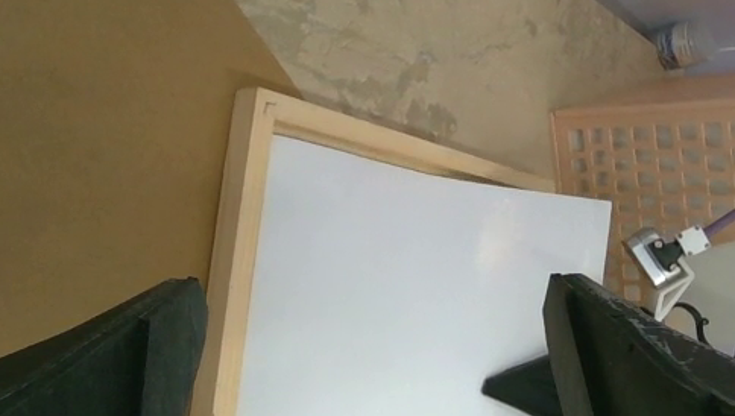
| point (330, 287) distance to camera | 420 mm. |
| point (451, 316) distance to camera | 481 mm. |
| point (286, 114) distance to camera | 371 mm. |
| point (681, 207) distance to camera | 557 mm. |
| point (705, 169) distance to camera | 536 mm. |
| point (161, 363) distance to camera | 126 mm. |
